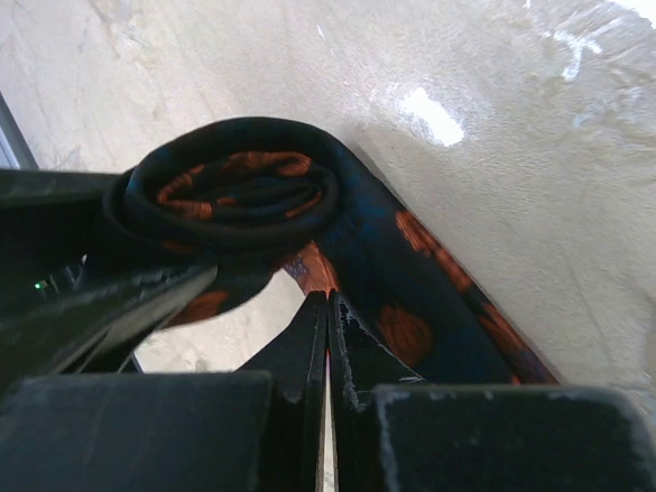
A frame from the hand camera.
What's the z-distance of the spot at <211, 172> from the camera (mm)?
117

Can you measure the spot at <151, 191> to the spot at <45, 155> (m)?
0.306

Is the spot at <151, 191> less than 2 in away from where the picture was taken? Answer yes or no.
no

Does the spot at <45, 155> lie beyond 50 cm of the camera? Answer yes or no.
no

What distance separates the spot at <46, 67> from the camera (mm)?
308

